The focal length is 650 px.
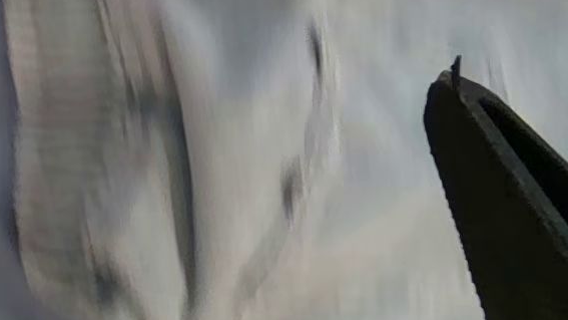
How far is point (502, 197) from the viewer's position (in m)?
0.10

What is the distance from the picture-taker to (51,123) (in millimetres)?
234

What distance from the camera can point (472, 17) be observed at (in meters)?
0.28

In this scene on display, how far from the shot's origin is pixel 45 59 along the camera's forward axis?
0.754 feet

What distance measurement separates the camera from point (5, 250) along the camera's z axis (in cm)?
23.7

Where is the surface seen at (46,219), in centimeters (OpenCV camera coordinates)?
(-9.0, 2.3, 23.7)

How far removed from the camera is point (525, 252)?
3.66 inches

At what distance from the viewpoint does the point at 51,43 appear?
0.754 ft

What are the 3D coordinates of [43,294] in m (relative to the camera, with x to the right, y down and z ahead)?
(-0.094, 0.053, 0.247)

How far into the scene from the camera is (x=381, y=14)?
0.844 feet

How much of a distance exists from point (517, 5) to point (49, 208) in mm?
213

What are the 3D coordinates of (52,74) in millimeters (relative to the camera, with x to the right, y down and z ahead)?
(-86, -32, 232)

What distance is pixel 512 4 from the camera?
0.30 metres
